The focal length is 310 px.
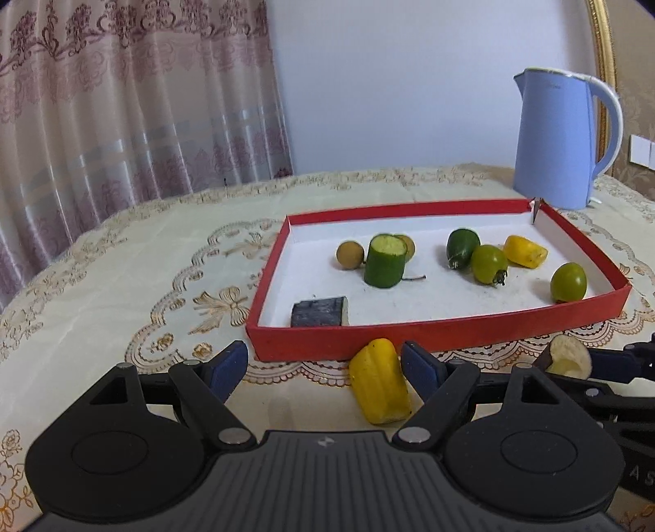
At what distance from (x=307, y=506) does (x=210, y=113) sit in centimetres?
115.8

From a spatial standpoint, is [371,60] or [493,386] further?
[371,60]

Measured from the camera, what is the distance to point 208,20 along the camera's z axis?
0.82 metres

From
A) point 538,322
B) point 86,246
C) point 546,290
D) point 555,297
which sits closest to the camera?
point 538,322

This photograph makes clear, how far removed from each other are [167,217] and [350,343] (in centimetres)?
46.9

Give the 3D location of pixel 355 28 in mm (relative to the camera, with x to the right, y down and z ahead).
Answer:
(114, -941, 907)

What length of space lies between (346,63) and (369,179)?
798mm

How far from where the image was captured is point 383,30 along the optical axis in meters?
0.88

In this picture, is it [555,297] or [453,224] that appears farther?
[453,224]

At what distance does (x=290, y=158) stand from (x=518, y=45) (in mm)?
1079

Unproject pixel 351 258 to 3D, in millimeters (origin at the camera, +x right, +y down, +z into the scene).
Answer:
(23, -13, 275)

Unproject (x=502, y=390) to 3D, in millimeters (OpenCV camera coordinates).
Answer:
(58, 39, 83)

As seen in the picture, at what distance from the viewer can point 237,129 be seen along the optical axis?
1.09 m

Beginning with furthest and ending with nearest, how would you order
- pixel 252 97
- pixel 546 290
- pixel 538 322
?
pixel 252 97, pixel 546 290, pixel 538 322

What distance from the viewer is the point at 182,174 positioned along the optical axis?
0.89 meters

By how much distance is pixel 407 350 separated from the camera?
0.425 ft

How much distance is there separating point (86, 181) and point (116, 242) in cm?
42.6

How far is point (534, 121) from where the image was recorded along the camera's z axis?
364 millimetres

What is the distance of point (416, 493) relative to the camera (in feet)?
0.14

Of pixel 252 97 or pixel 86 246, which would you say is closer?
pixel 86 246

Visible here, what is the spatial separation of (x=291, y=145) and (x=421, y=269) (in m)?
1.19

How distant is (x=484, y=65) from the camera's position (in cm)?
80.0

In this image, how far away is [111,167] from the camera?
68.8 cm
